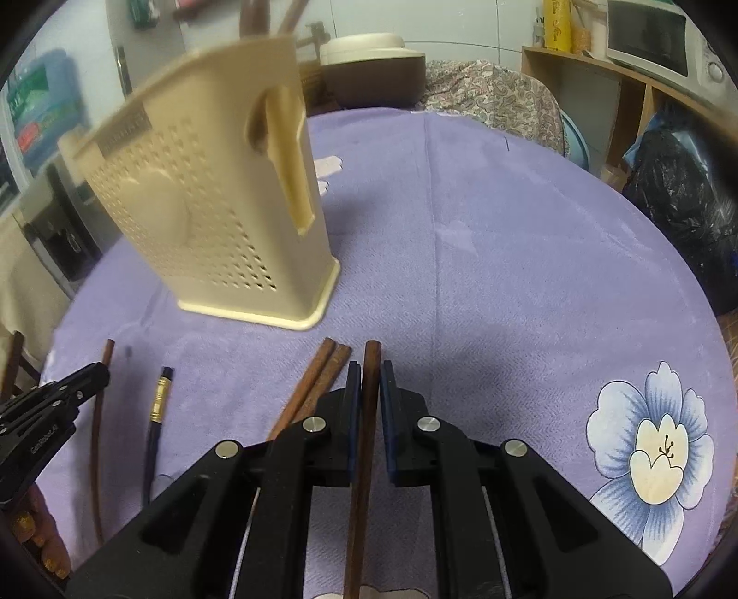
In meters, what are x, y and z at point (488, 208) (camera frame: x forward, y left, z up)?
(0.221, -0.103, 0.077)

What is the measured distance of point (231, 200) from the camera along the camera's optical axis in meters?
0.10

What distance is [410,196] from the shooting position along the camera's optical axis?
9.59 inches

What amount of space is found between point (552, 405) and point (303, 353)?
141 mm

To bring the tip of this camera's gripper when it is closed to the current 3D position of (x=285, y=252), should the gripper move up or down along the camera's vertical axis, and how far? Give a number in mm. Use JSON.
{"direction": "up", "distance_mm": 58}

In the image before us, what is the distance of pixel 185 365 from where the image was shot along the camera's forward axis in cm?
16.0

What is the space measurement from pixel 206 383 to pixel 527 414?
184mm

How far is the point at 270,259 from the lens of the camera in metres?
0.13

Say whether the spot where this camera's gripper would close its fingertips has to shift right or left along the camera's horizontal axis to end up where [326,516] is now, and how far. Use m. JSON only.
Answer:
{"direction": "left", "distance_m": 0.021}

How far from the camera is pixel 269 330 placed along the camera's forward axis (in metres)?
0.17

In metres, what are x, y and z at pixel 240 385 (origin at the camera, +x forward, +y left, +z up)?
(0.148, 0.075, -0.051)

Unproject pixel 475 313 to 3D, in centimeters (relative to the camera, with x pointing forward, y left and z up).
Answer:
(16.0, -6.3, -0.9)

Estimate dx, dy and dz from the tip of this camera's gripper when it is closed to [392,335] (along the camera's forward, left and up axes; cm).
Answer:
(2.9, -1.2, 1.5)

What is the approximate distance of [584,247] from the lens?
18.1 cm

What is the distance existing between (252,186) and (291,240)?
3.9 cm

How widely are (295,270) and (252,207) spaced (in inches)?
1.79

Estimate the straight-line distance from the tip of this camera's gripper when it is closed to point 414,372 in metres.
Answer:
0.03

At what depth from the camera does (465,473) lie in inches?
2.12

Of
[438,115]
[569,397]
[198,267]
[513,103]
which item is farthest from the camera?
[513,103]

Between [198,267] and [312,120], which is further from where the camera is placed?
[312,120]

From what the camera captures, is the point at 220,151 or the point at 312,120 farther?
the point at 312,120

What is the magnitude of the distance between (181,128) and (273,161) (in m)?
0.04

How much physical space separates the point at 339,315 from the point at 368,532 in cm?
12.3

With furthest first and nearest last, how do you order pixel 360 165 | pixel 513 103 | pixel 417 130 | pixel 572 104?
pixel 572 104, pixel 513 103, pixel 417 130, pixel 360 165

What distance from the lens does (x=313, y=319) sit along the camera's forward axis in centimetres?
16.9

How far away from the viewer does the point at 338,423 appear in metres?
0.08

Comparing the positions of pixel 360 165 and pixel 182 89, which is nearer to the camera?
pixel 182 89
